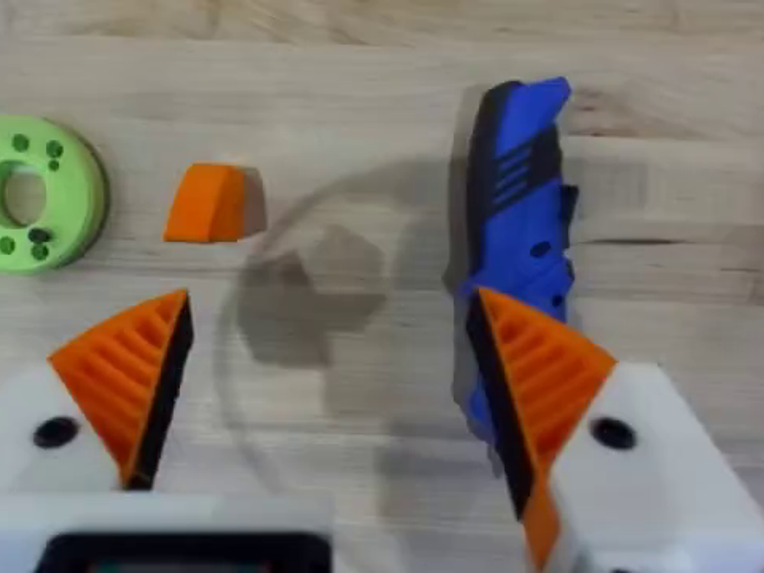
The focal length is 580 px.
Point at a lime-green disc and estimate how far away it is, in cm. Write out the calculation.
Location: (7, 144)
Opposite edges: (23, 116), (23, 272)
Apparent size = 272 − 116 = 156 px
True size ≈ 8.6 cm
Depth = focal length × true size ÷ apparent size = 580 × 8.6 ÷ 156 = 32.0 cm
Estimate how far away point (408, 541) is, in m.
0.353
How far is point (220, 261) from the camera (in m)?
0.342
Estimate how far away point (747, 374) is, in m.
0.338
